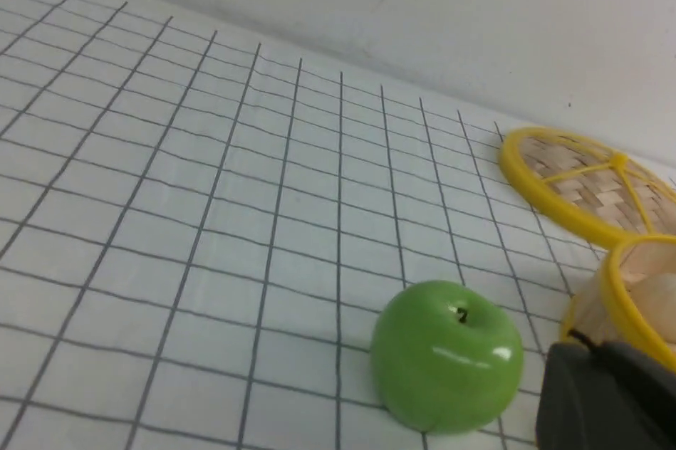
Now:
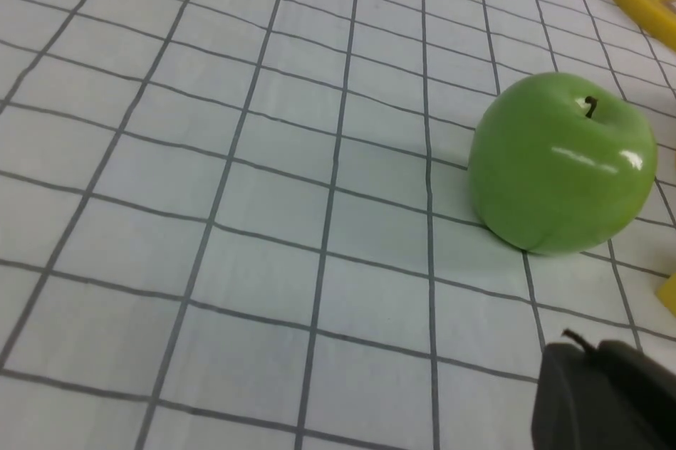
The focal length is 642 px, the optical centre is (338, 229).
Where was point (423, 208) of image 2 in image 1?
[332, 395]
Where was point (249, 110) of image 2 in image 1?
[178, 309]
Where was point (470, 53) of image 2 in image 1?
[379, 239]
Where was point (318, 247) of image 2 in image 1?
[234, 440]
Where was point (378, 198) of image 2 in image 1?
[292, 387]
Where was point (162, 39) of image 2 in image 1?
[102, 246]
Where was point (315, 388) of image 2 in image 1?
out of view
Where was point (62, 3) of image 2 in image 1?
[12, 216]
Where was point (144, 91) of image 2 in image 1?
[83, 297]
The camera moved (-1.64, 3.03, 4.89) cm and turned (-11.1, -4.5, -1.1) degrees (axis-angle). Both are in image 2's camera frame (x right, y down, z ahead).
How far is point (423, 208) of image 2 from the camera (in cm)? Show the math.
In image 1: (332, 395)
Lens distortion: small
Without the rotation = (332, 395) rotated by (11.1, 4.5, 1.1) degrees = (380, 268)
Shift in y = 268 - 208 = 60 px
Pixels from centre = 268 - 229 = 39 px
Depth = (focal length * move down - pixels from centre * move ahead) / shift = (642 * 3.03 - 39 * 4.89) / 60 = (1945.26 - 190.71) / 60 = 1754.55 / 60 = 29.2 cm
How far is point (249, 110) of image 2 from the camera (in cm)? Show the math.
In image 1: (178, 309)
Lens distortion: small
Without the rotation = (178, 309) rotated by (11.1, 4.5, 1.1) degrees = (231, 181)
Shift in y = 181 - 110 = 71 px
Pixels from centre = 181 - 229 = -48 px
Depth = (focal length * move down - pixels from centre * move ahead) / shift = (642 * 3.03 - (-48) * 4.89) / 71 = (1945.26 - (-234.72)) / 71 = 2179.98 / 71 = 30.7 cm
